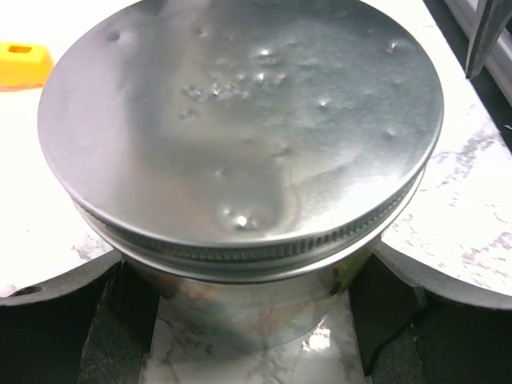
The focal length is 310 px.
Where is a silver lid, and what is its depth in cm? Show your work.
Position in the image: (239, 120)
Edges: (39, 134), (438, 134)
Span in pixels = 438 - 39 = 399 px
Physical span ≈ 7.4 cm
Depth = focal length · physical span / span in pixels = 310 · 7.4 / 399 = 5.7 cm
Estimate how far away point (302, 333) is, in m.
0.069
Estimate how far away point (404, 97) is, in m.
0.062
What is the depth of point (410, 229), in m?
0.155
